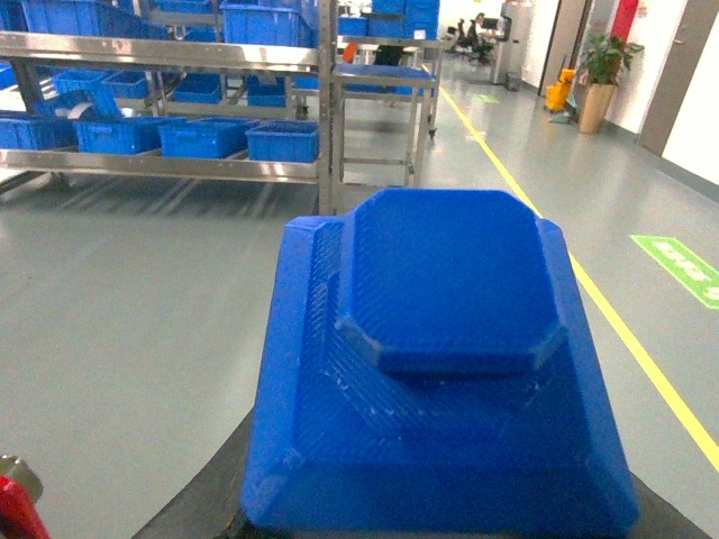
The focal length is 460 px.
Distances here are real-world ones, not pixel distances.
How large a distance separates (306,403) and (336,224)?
0.030 metres

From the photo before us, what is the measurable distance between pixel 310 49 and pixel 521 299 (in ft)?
7.534

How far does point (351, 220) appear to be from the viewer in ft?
0.220

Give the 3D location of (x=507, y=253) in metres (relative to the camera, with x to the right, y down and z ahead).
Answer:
(0.019, -0.004, 0.064)

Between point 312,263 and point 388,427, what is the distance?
0.086ft

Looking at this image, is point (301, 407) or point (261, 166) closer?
point (301, 407)

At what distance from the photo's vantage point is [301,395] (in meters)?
0.061

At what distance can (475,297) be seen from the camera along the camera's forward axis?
0.060 m

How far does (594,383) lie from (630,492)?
1.6 cm

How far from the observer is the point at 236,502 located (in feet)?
0.207

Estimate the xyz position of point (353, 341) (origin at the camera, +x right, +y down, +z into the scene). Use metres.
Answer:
(-0.002, 0.008, 0.058)

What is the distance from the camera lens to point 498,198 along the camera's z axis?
0.229 feet

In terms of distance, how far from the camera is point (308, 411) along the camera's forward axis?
2.36 inches

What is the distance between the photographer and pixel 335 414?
0.197 ft

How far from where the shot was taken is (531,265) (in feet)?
0.206

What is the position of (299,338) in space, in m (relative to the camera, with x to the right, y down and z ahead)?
(-0.010, 0.008, 0.064)

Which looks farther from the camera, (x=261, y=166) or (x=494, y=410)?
(x=261, y=166)

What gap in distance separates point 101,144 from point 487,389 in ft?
9.274

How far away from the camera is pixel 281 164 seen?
92.93 inches
